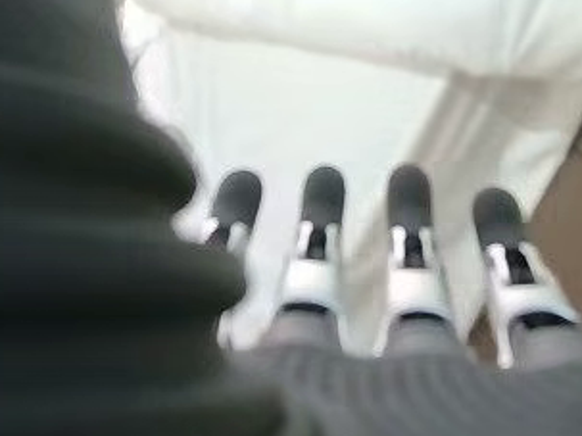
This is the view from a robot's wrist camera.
Please report the distance between the lens and pixel [569, 104].
[A] 55.8 centimetres
[B] 16.7 centimetres
[C] 9.1 centimetres
[D] 30.5 centimetres
=> A
For this photo, is pixel [371, 166] or pixel [175, 100] closer to the camera?
[A] pixel [371, 166]
[B] pixel [175, 100]
=> A
Estimate the camera's range to pixel [331, 31].
[A] 97.1 centimetres
[B] 59.5 centimetres
[C] 36.5 centimetres
=> B
am i right that pixel [300, 8] is further from camera than pixel [271, 58]
[A] No
[B] Yes
=> A
How far is pixel [331, 31] to pixel [371, 166]?
[A] 14.6 centimetres
[B] 30.8 centimetres
=> A
